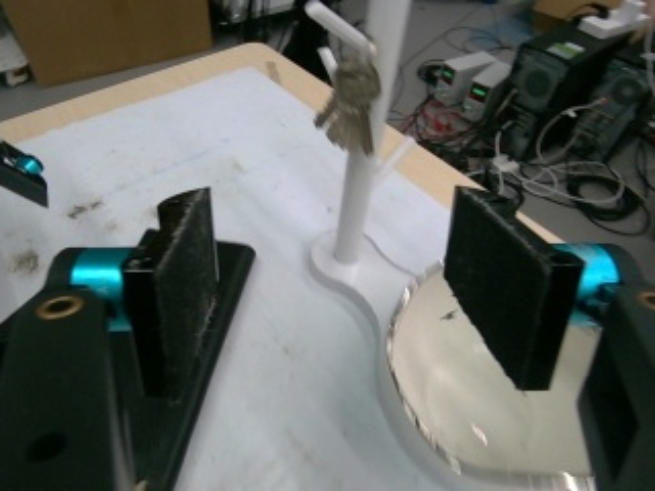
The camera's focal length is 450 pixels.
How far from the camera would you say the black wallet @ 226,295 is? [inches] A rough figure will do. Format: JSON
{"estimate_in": 13}

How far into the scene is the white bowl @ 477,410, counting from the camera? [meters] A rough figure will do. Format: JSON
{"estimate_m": 0.29}

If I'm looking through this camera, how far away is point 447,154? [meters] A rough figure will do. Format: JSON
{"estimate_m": 1.57}

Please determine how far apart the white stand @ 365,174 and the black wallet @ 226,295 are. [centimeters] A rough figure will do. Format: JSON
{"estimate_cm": 13}

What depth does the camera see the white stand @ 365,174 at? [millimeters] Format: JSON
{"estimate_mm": 297}

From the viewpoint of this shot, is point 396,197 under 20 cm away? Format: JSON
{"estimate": false}

